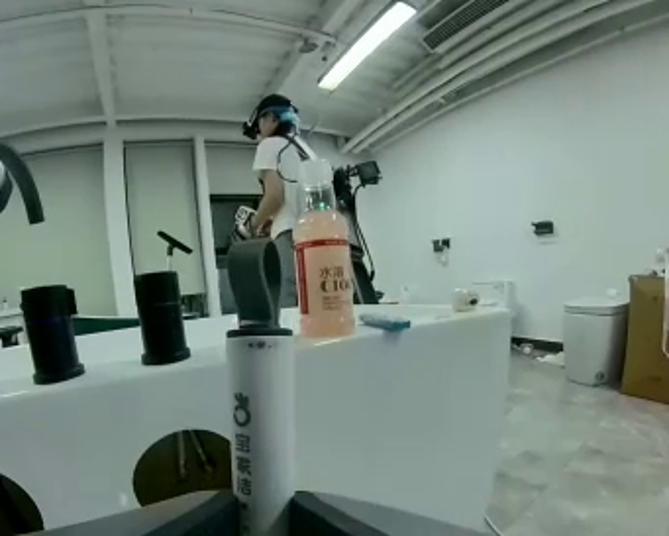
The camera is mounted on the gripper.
1. Determine whether the orange bottle @ (320, 281) is located at a distance greater than 20 in from the camera. (yes/no)
No
2. Range to the surface at (344, 242)? Roughly is fine.
12 in
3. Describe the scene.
A bottle of pinkish-orange liquid stands on the edge of a white tub, near some black cylindrical fixtures. Behind it, a person in a white shirt and dark headgear stands with equipment on their back. The room has pale walls, exposed pipes and a bright ceiling light, with a white toilet and a cardboard box on the right.
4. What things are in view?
A bathtub, a drink bottle, black fixtures, a person, a toilet, a box and a ceiling light.
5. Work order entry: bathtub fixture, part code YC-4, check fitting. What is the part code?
YC-4
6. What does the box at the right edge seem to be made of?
It seems to be made of brown cardboard.
